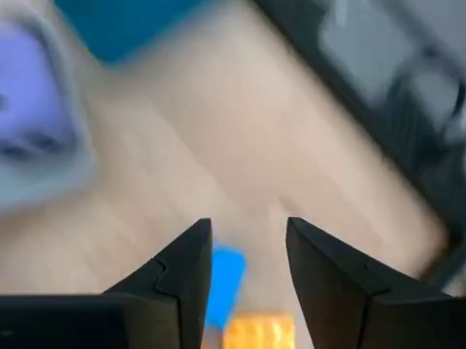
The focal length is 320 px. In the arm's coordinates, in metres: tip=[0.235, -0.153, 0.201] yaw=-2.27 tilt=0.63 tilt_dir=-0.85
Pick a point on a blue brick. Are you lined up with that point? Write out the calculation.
Blue brick: at (223, 281)
Spot straight below the gripper: (206, 249)
Gap right in the picture ≈ 0.013 m
Gap up in the picture ≈ -0.027 m
Picture right, in the arm's axes = (cos(yaw), sin(yaw)) = (cos(-2.27), sin(-2.27)) = (-0.644, -0.765)
Picture up, in the arm's axes = (-sin(yaw), cos(yaw)) = (0.765, -0.644)
Move = gap right * picture right + gap up * picture up = 0.013 * (-0.644, -0.765) + (-0.027) * (0.765, -0.644) = (-0.029, 0.007) m
Target = tip + move = (0.235, -0.153) + (-0.029, 0.007) = (0.206, -0.146) m
Distance to move = sqrt((-0.029)^2 + 0.007^2) = 0.030 m
Lined up (within 0.02 m)? 0.030 >= 0.02, so no
